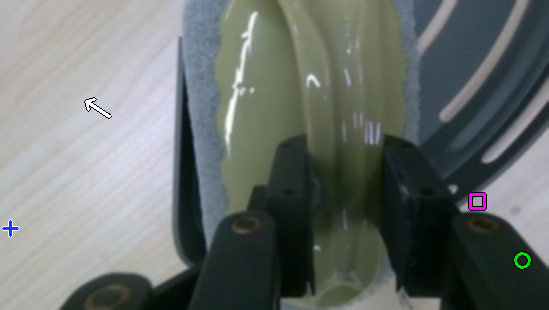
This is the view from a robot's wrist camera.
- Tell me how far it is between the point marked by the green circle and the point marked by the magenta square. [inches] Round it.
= 8
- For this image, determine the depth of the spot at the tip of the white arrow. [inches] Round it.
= 9
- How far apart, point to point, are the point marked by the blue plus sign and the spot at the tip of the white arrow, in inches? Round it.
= 4
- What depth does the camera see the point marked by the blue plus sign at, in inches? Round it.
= 10
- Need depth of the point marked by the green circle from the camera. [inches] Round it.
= 2
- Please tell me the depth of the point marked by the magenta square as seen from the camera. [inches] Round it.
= 9
